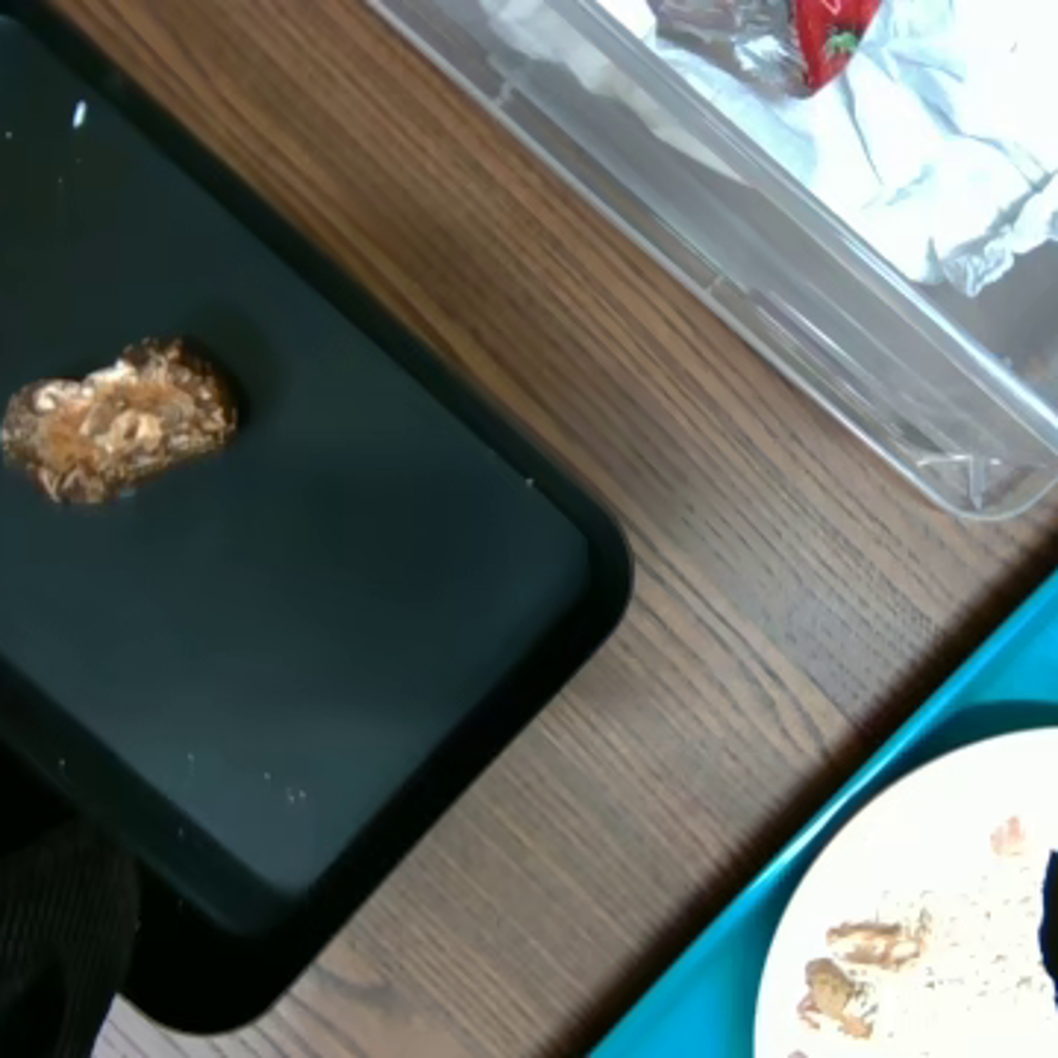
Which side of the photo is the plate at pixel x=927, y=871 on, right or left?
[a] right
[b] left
[a]
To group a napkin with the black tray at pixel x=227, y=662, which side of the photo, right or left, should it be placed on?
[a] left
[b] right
[a]
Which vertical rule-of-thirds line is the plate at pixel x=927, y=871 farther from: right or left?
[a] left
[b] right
[a]
